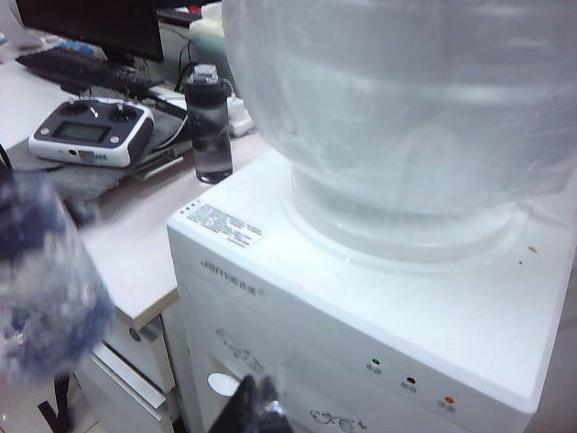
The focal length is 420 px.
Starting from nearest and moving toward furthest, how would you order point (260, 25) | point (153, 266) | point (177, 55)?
point (260, 25) < point (153, 266) < point (177, 55)

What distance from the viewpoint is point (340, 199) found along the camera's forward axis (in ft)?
1.111

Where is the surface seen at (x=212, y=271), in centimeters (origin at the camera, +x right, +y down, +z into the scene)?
(-6.3, 4.5, 34.5)

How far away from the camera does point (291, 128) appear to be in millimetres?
267

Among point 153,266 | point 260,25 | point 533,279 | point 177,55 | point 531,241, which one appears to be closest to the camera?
point 260,25

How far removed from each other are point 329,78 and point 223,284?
0.192 meters

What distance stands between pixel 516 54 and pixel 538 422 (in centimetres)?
62.0

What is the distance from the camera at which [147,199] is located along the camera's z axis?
0.746m

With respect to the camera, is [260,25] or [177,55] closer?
[260,25]

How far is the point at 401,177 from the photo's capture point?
0.815ft

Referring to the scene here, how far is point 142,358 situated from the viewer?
25.02 inches

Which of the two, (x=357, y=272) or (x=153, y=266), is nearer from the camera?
(x=357, y=272)

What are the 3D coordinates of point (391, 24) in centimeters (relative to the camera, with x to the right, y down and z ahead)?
(4.8, -8.9, 19.4)

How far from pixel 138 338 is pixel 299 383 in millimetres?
344

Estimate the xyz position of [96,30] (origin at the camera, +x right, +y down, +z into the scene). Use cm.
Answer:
(-44.5, -43.1, 97.3)

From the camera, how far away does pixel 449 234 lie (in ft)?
1.018

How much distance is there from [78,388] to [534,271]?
1.310m

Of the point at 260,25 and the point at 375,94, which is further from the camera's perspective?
the point at 260,25

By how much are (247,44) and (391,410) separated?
264mm

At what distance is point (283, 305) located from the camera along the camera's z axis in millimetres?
306

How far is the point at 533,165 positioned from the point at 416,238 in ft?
0.303

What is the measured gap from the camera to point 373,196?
0.279 metres

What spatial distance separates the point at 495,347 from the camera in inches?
10.03
